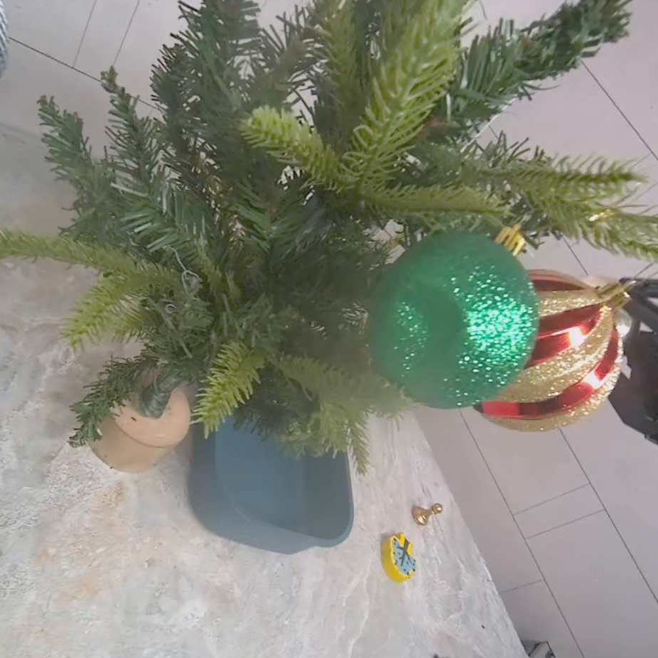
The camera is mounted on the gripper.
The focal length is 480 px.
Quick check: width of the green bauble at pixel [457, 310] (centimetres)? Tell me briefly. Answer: roughly 5.2 cm
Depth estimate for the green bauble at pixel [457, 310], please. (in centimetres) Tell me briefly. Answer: Estimated at 14.6 cm.
